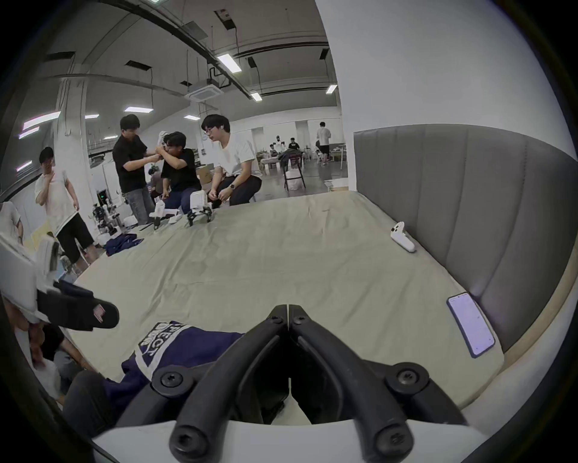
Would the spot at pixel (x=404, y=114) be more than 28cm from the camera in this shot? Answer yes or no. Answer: Yes.
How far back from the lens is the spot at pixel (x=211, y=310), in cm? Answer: 36.7cm.
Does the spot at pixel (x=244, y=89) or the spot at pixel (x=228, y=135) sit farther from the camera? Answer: The spot at pixel (x=244, y=89).
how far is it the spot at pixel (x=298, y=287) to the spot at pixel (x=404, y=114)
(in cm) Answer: 70.5cm.
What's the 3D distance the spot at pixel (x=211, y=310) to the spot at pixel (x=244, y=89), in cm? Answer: 810.2cm.
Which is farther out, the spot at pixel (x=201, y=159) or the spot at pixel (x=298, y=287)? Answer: The spot at pixel (x=201, y=159).
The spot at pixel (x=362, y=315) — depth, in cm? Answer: 30.5cm.
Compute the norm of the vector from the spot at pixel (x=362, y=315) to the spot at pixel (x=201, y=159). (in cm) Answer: 980.1cm.
